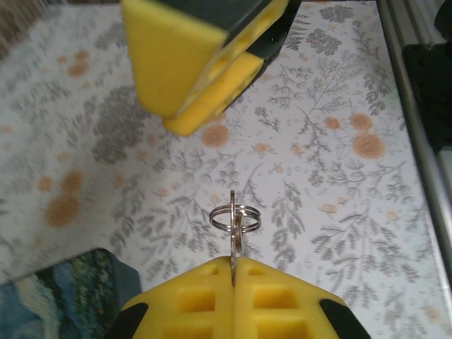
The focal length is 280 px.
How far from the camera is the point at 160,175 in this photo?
0.36 metres

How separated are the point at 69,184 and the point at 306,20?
488mm

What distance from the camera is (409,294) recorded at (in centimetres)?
26.3

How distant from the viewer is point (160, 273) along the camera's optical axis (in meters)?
0.29

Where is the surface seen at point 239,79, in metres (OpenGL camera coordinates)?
(0.006, 0.048, -0.146)

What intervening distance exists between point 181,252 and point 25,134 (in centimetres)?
32.3

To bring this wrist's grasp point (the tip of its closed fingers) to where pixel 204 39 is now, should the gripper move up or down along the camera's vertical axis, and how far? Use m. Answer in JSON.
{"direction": "up", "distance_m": 0.073}

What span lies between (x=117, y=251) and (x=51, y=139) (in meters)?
0.22

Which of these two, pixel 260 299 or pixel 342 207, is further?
pixel 342 207

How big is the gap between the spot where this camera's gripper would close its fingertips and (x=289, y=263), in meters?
0.21

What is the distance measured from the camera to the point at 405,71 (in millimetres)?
416

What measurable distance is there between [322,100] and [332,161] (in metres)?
0.11

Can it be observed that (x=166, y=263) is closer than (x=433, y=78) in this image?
Yes

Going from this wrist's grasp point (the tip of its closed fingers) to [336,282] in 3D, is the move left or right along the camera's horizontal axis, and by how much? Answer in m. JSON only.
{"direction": "right", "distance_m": 0.107}

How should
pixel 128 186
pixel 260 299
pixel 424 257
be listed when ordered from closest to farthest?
pixel 260 299 → pixel 424 257 → pixel 128 186

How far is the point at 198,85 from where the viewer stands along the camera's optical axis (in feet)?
0.31

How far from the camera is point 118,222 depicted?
331mm

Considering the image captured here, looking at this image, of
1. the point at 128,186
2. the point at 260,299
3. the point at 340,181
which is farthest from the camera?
the point at 128,186

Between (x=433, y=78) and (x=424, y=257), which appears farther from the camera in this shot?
(x=433, y=78)

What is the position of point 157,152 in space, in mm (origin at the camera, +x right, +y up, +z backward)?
(-98, 25, -380)

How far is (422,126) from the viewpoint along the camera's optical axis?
0.36m

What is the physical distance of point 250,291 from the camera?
0.07 meters

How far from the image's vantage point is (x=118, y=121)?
1.369 ft

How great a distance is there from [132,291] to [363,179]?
0.28m

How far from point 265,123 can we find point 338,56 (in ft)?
0.61

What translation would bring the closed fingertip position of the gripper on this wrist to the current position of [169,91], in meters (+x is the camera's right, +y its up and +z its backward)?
(-0.023, 0.062, -0.003)

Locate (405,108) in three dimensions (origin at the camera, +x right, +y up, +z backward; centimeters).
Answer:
(25.0, 8.7, -38.5)
